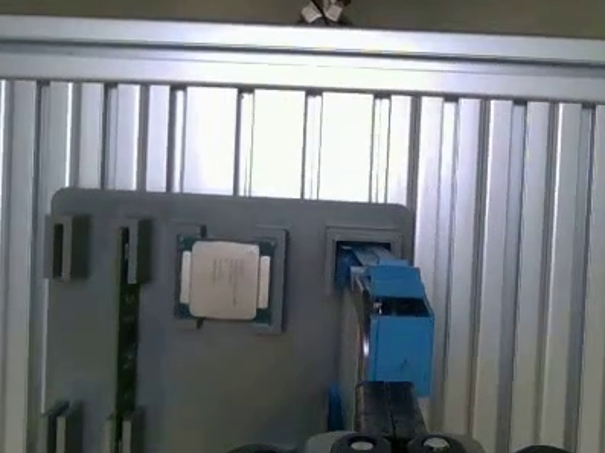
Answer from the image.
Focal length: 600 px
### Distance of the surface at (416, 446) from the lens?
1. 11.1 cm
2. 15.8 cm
1.

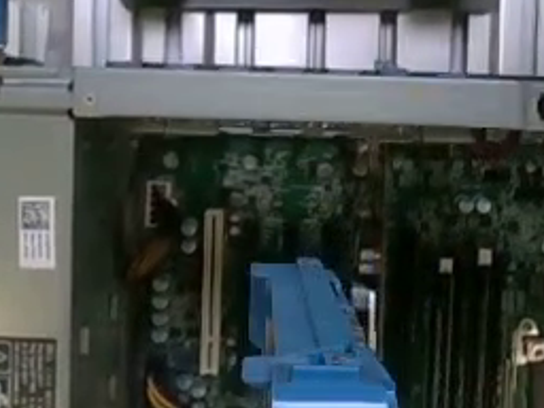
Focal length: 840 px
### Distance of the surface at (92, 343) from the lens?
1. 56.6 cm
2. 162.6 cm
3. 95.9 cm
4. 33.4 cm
4.

